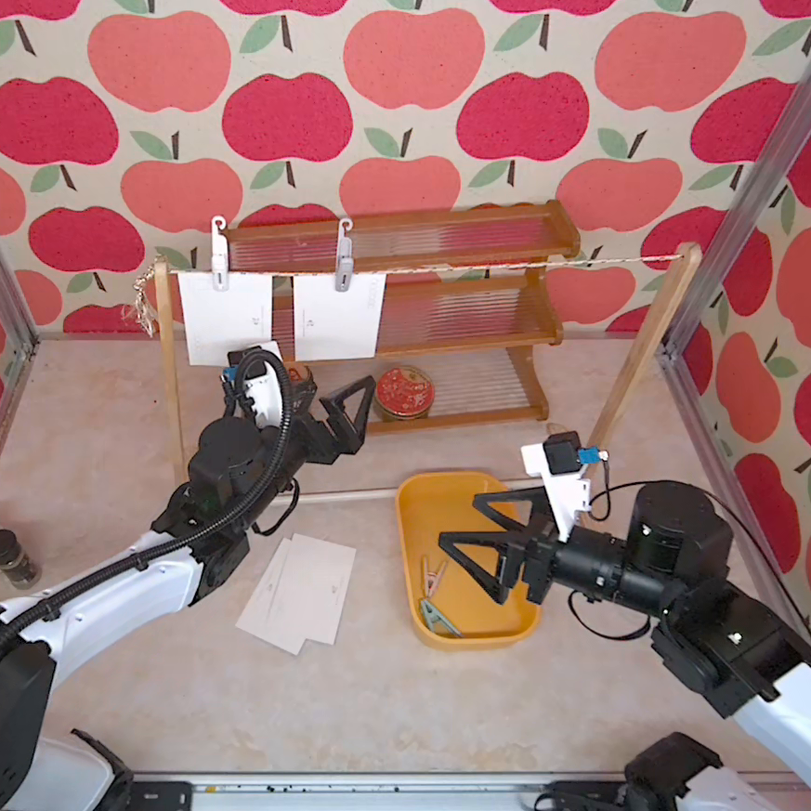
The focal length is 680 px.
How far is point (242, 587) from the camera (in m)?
0.93
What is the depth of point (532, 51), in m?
0.91
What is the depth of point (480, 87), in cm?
94.9
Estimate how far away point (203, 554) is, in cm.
61.3
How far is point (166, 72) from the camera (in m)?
0.92
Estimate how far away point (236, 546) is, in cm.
64.4
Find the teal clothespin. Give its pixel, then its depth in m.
(431, 616), 0.887 m
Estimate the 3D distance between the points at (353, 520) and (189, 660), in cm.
30.1
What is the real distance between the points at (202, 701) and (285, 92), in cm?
81.5
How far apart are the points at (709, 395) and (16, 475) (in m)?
1.17
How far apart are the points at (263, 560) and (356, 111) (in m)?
0.65
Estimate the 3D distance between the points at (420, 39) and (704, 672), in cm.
79.7
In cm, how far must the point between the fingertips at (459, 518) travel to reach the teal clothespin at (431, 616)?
26.0
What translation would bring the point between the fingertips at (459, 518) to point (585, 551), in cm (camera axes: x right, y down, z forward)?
9.4, 1.4, -8.3
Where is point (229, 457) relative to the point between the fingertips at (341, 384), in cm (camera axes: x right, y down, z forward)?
-10.7, 7.0, -17.6
